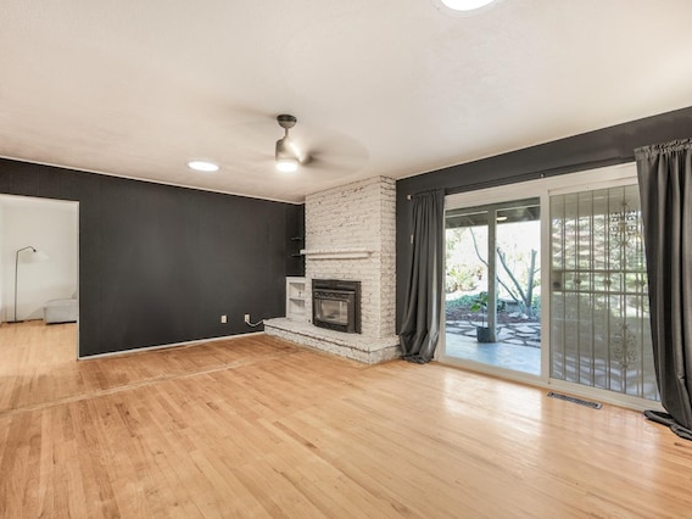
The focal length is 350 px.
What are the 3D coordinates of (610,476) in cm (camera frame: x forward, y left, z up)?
(200, -151, -124)

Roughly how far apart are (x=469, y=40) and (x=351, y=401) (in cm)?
279

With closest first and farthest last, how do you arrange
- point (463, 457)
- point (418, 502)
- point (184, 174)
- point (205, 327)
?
point (418, 502), point (463, 457), point (184, 174), point (205, 327)

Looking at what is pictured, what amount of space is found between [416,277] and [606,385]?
214 centimetres

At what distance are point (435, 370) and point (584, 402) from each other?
1.41 meters

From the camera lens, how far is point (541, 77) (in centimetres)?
218

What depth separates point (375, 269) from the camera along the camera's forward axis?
185 inches

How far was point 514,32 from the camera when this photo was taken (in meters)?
1.76

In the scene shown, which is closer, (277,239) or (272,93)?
(272,93)

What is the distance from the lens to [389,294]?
4.79 metres

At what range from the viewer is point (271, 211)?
6.18 metres

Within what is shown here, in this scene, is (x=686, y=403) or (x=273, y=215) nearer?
(x=686, y=403)

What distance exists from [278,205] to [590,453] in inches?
212

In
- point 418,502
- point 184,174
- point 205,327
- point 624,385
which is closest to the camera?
point 418,502

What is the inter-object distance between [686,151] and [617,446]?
2169mm

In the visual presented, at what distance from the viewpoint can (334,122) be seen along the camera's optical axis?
283cm

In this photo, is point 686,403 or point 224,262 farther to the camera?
point 224,262

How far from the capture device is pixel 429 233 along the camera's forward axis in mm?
4297

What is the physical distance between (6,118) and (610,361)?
5.46 meters

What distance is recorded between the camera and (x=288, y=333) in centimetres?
548

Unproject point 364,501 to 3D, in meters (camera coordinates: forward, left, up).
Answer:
(1.80, -0.10, -1.25)

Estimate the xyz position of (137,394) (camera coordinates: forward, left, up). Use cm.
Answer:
(326, 197, -127)

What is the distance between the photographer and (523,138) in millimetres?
3257
